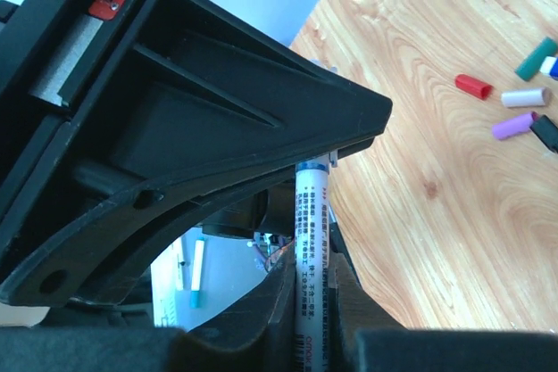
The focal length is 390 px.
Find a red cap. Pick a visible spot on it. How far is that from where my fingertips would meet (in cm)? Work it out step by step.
Where the fingertips would meet: pixel (315, 262), depth ≈ 14.9 cm
Red cap: pixel (470, 85), depth ≈ 31.0 cm
Ahead = object depth − fingertip depth = 31.0 − 14.9 = 16.1 cm
Right of the fingertips ≈ 11.9 cm
Down from the fingertips ≈ -12.2 cm
Total distance = √(ahead² + right² + down²) = √(16.1² + 11.9² + (-12.2)²) = 23.4 cm
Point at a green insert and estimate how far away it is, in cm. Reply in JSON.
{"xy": [548, 48], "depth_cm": 26.9}
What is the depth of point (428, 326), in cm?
31.8
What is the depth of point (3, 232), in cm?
9.2
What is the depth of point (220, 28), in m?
0.12
